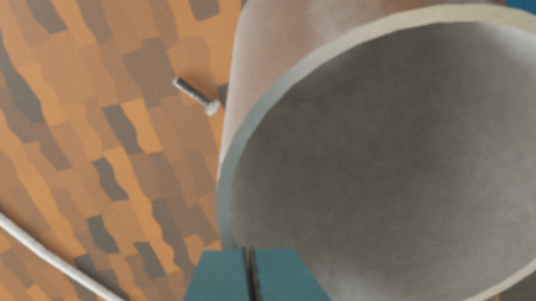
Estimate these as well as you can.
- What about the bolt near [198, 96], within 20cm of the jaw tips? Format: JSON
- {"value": true}
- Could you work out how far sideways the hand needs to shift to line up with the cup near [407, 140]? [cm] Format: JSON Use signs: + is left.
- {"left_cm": -6.0}
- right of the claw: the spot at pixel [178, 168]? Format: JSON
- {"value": false}
